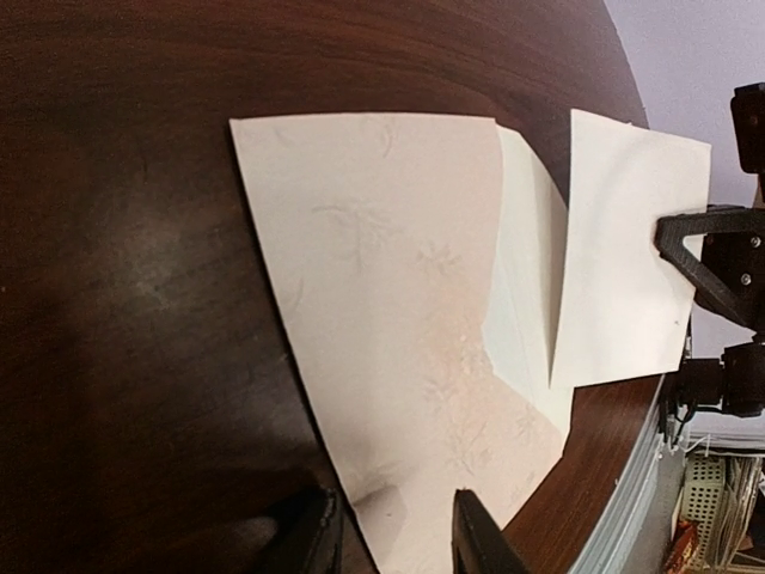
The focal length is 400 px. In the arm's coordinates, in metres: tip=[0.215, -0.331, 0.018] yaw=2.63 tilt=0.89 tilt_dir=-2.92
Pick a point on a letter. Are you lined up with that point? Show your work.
Letter: pixel (622, 264)
Where the gripper would land if it went straight down: (367, 495)
Offset right in the image ≈ 0.130 m
Offset up in the image ≈ 0.080 m
Image right, in the arm's axes = (cos(yaw), sin(yaw)) = (cos(2.63), sin(2.63)) = (-0.872, 0.490)
Image up, in the arm's axes = (-sin(yaw), cos(yaw)) = (-0.490, -0.872)
Move = offset right × image right + offset up × image up = 0.130 × (-0.872, 0.490) + 0.080 × (-0.490, -0.872) = (-0.153, -0.006) m
Goal = tip + move = (0.215, -0.331) + (-0.153, -0.006) = (0.062, -0.337) m
Distance to move = √((-0.153)² + (-0.006)²) = 0.153 m
Lined up (within 0.02 m)? 0.153 ≥ 0.02, so no
